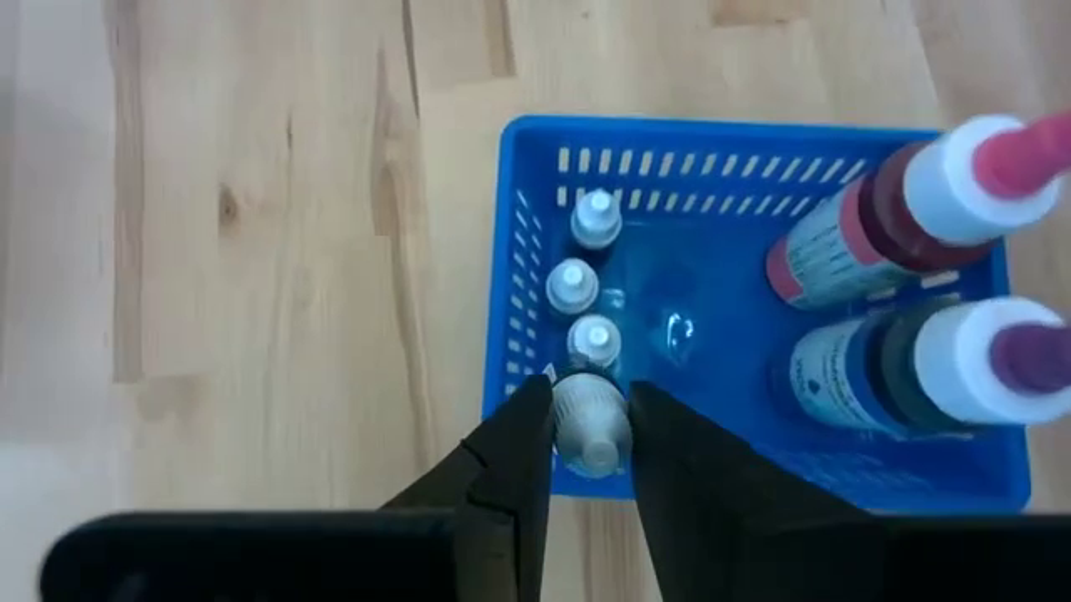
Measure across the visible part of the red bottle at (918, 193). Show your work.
True size ≈ 3.4 cm
Endpoints: (900, 149), (949, 268)
Apparent size = √((949 - 900)² + (268 - 149)²) = 129 px
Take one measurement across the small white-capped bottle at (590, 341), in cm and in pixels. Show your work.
True size ≈ 1.6 cm
Endpoints: (568, 341), (620, 341)
Apparent size = 620 - 568 = 52 px
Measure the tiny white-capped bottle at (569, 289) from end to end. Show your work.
True size ≈ 1.9 cm
Endpoints: (552, 307), (591, 268)
Apparent size = √((591 - 552)² + (307 - 268)²) = 55 px
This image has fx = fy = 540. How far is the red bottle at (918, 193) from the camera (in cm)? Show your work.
Depth = focal length · true size / apparent size = 540 · 3.4 / 129 = 14.2 cm
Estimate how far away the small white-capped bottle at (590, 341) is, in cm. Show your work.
Depth = focal length · true size / apparent size = 540 · 1.6 / 52 = 16.6 cm
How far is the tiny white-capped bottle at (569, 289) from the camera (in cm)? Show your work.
Depth = focal length · true size / apparent size = 540 · 1.9 / 55 = 18.7 cm
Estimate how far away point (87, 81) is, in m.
0.237
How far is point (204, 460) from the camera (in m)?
0.209
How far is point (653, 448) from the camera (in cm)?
8.5
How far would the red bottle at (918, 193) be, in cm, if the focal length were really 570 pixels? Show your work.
Depth = focal length · true size / apparent size = 570 · 3.4 / 129 = 15.0 cm
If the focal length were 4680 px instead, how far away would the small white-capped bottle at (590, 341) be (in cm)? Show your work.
Depth = focal length · true size / apparent size = 4680 · 1.6 / 52 = 144.0 cm
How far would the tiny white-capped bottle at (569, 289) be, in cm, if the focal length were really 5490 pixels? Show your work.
Depth = focal length · true size / apparent size = 5490 · 1.9 / 55 = 189.7 cm
